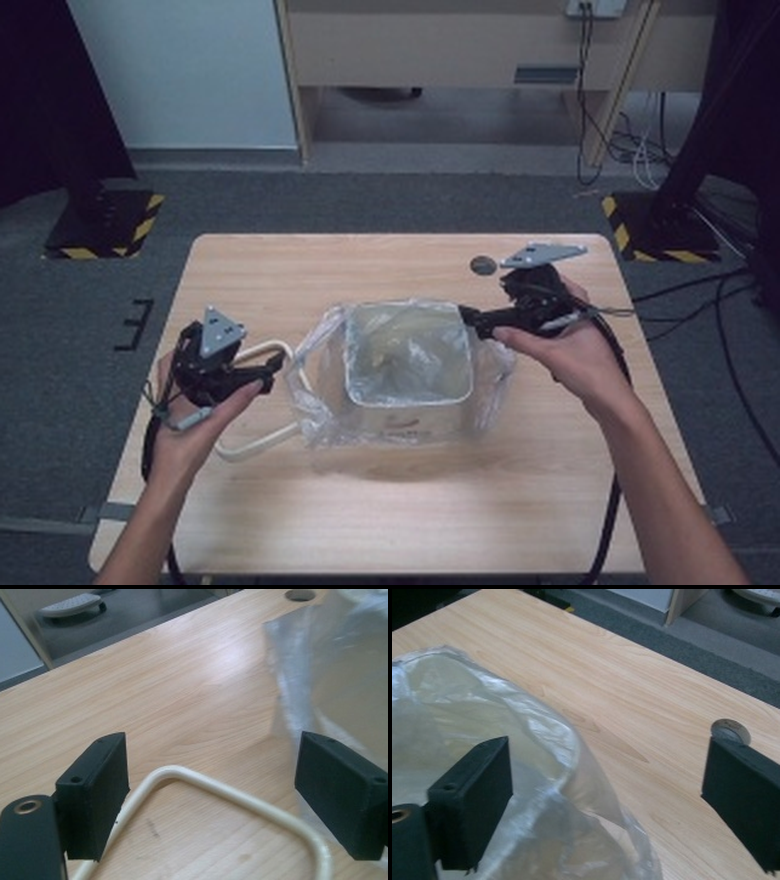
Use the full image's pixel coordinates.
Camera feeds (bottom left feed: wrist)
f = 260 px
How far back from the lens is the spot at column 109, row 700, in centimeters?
About 33.1 centimeters.
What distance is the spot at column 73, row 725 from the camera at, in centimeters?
About 30.9 centimeters.
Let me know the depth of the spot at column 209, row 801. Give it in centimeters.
About 23.3 centimeters.
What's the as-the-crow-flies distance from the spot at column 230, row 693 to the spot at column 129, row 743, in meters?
About 0.131 meters.
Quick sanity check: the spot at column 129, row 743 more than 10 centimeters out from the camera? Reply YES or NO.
YES.
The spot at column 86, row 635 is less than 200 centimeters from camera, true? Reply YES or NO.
YES.
